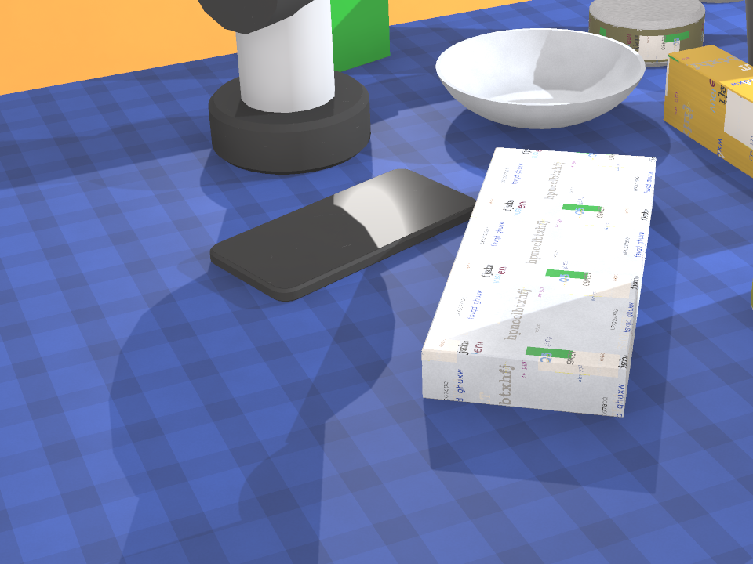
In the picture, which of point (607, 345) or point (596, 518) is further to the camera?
point (607, 345)

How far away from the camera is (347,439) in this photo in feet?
2.246

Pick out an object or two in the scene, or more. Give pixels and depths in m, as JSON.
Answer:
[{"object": "box", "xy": [545, 285], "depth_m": 0.745}, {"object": "can", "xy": [650, 26], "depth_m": 1.054}]

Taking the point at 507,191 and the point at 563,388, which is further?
the point at 507,191

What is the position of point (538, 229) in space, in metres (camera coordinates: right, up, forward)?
(0.088, 0.029, 0.799)

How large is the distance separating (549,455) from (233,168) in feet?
1.185

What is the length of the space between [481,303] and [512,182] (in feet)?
0.456

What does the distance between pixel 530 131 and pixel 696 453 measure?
0.365 metres

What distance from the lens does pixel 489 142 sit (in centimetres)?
96.8

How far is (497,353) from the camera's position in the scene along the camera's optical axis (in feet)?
2.268

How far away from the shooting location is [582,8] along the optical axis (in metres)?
1.187

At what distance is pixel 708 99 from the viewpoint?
931mm

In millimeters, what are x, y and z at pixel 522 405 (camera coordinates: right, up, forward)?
(70, -59, 700)

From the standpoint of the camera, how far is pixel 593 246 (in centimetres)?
77.9

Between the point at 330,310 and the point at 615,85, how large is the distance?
32.8 centimetres

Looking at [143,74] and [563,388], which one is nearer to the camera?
[563,388]

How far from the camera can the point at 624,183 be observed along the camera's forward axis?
843 millimetres

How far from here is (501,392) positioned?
69.9 cm
